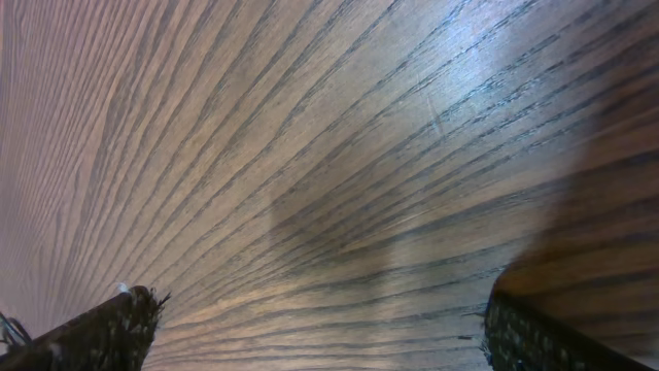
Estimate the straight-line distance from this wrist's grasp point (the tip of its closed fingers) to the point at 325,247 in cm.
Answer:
3.2

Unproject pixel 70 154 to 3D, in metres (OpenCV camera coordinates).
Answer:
(-0.170, -0.020, 0.220)

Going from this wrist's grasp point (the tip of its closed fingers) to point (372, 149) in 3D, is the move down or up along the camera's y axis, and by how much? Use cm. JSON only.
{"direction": "up", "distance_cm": 4.5}

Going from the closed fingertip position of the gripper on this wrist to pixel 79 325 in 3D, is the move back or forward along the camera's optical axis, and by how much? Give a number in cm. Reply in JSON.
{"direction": "back", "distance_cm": 2.8}

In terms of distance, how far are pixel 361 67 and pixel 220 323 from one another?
0.156 metres

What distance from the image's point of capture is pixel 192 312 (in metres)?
0.198

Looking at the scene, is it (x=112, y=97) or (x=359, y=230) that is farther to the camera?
(x=112, y=97)

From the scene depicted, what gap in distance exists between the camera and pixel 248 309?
6.49 inches

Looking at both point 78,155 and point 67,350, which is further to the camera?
point 78,155

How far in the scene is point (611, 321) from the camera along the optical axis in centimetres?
8.2

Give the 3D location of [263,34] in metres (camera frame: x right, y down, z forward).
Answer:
(-0.021, -0.049, 0.110)

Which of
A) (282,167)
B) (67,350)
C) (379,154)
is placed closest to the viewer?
(67,350)

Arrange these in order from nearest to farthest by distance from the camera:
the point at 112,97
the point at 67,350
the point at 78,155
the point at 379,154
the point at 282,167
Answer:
1. the point at 67,350
2. the point at 379,154
3. the point at 282,167
4. the point at 112,97
5. the point at 78,155

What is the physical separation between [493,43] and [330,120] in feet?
0.162

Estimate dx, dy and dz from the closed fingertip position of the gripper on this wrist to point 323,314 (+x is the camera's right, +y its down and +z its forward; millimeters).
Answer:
(-1, 19, 42)

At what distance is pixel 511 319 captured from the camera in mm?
84

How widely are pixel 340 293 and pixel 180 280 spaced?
112 millimetres

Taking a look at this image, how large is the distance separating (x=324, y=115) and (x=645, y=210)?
83 millimetres

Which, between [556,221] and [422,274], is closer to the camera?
[556,221]

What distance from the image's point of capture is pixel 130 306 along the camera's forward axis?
0.080 meters

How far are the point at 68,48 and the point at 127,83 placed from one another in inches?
2.12

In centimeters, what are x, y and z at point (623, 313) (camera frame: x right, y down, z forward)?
(7.2, 3.1, 8.0)

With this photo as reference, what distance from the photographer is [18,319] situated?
525 millimetres

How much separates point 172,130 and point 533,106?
14.1cm

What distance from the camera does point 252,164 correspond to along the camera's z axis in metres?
0.131

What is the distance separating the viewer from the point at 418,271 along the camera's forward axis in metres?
0.106

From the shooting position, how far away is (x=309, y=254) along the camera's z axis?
130mm
